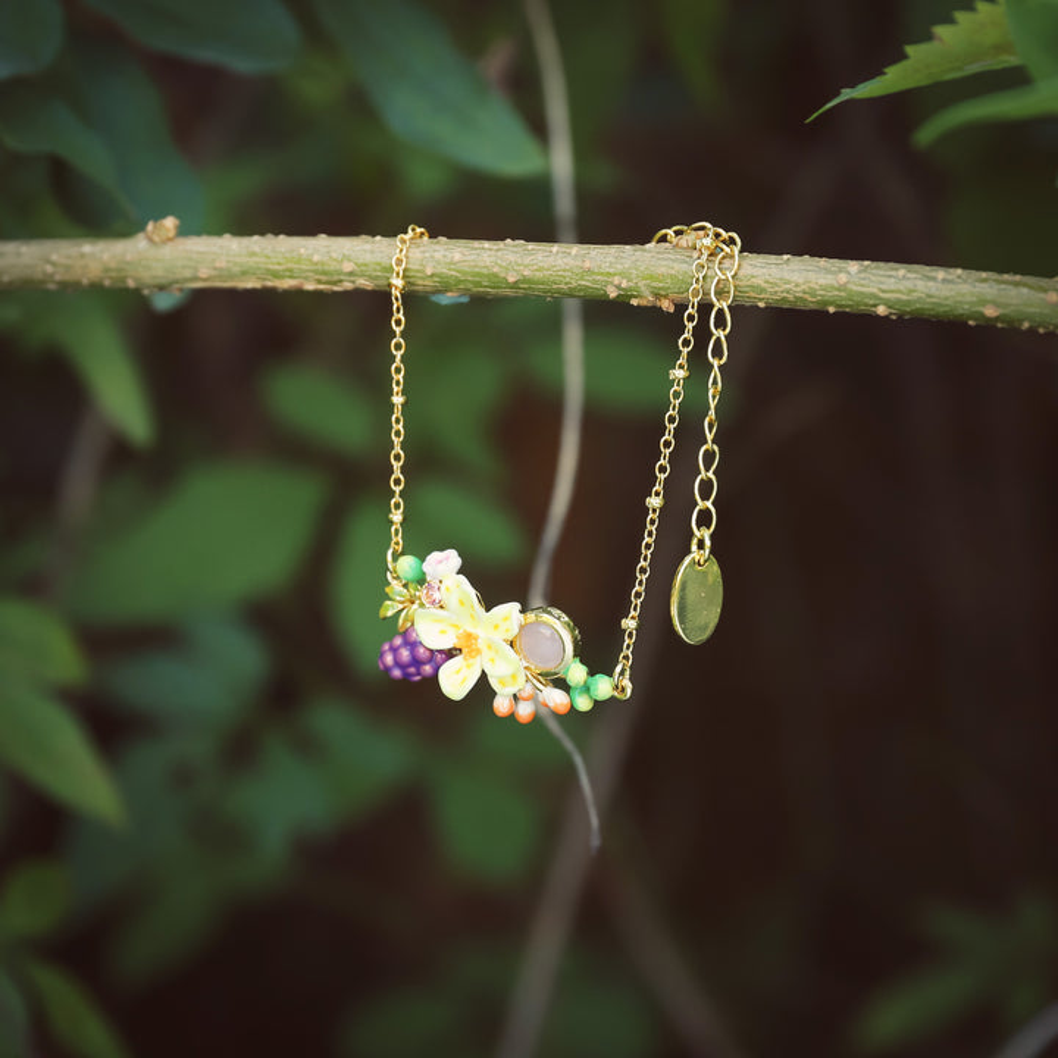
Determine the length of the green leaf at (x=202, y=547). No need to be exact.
about 0.05 m
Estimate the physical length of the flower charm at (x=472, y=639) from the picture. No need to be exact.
about 0.02 m
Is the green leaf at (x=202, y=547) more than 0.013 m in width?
yes
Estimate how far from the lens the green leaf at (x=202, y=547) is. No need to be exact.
about 0.28 m
